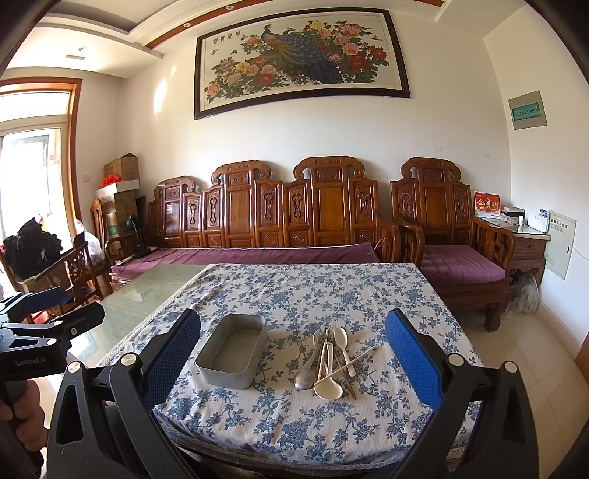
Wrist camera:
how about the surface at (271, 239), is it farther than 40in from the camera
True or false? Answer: true
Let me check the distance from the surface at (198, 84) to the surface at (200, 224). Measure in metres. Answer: about 1.333m
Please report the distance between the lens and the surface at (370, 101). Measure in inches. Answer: about 54.9in
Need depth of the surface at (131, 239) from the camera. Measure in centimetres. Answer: about 171.4cm
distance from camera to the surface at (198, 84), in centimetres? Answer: about 154.3cm
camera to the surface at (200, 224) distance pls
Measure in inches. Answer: about 72.3in
